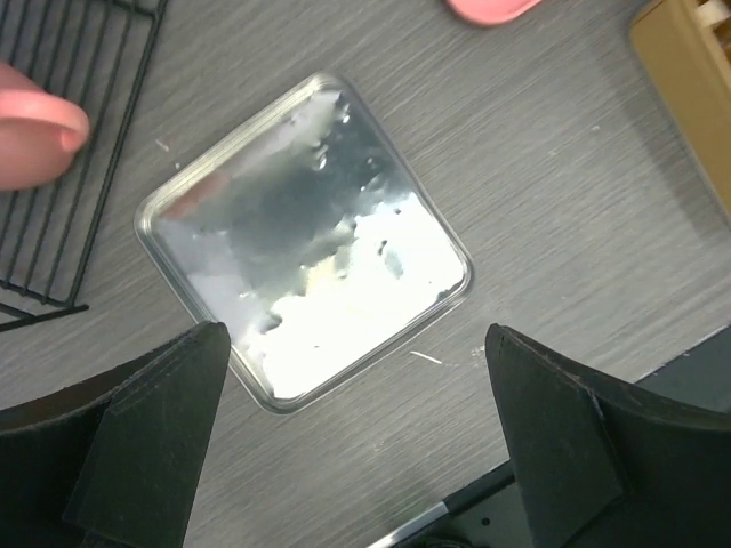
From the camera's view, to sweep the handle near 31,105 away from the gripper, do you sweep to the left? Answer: yes
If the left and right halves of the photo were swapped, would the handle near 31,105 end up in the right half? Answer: yes
